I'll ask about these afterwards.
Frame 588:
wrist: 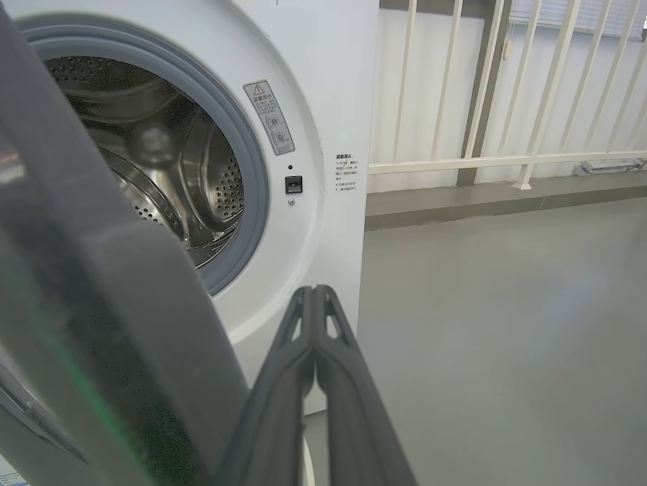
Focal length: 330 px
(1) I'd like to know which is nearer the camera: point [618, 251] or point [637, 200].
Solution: point [618, 251]
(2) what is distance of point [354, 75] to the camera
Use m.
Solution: 0.34
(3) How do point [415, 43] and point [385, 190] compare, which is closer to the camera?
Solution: point [415, 43]
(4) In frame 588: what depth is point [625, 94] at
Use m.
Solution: 1.47
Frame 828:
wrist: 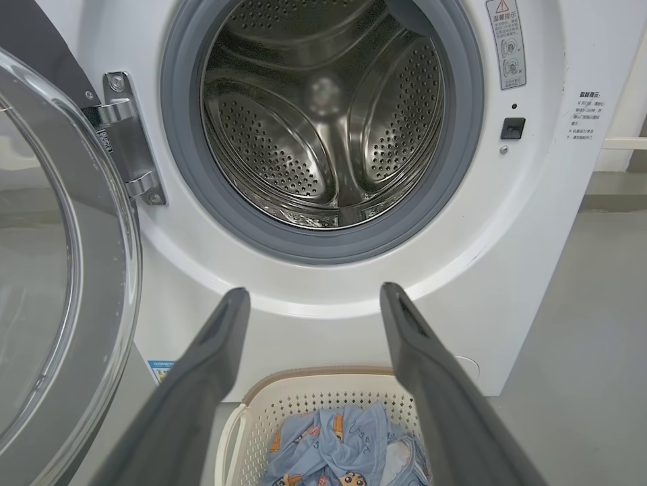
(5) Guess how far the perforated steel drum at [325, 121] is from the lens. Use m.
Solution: 0.63
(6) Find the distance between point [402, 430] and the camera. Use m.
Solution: 0.47
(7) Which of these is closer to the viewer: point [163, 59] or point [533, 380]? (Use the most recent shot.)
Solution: point [163, 59]
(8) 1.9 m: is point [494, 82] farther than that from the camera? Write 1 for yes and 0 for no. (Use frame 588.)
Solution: 0
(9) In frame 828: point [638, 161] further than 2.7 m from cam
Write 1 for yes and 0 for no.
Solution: 0
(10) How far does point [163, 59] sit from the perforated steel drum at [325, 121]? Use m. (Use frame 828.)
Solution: 0.38
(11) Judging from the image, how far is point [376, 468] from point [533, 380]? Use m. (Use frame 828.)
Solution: 0.36
